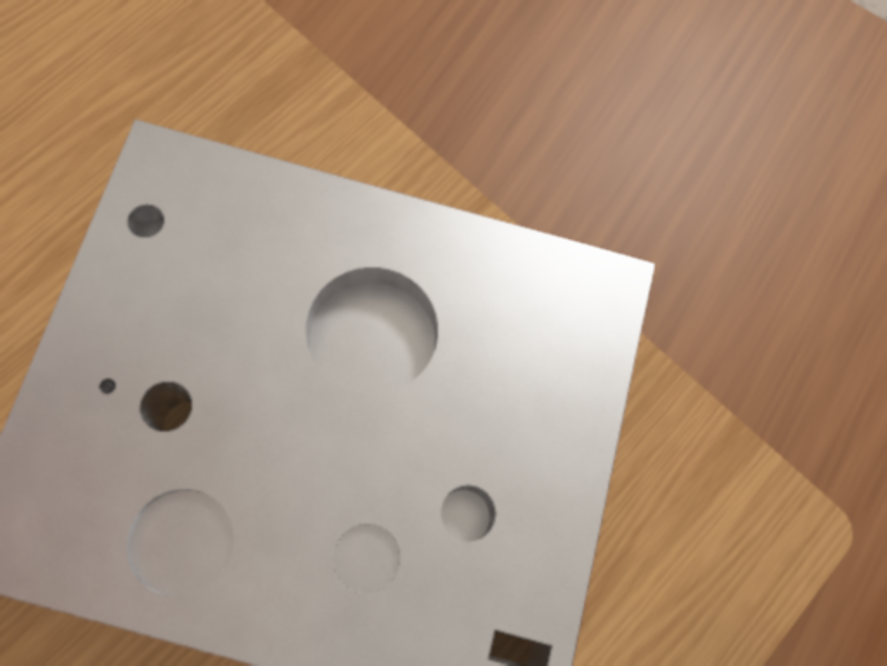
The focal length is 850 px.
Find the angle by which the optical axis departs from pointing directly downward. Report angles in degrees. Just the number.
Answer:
17
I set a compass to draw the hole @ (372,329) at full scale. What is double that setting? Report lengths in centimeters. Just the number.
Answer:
4
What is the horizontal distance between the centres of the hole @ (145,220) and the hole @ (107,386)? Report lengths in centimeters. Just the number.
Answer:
6
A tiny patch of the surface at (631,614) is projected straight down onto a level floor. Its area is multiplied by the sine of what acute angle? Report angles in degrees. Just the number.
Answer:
90
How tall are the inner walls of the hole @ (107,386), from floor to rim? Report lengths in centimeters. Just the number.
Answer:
1
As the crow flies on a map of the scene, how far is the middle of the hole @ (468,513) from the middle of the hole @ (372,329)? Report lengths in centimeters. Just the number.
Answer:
7
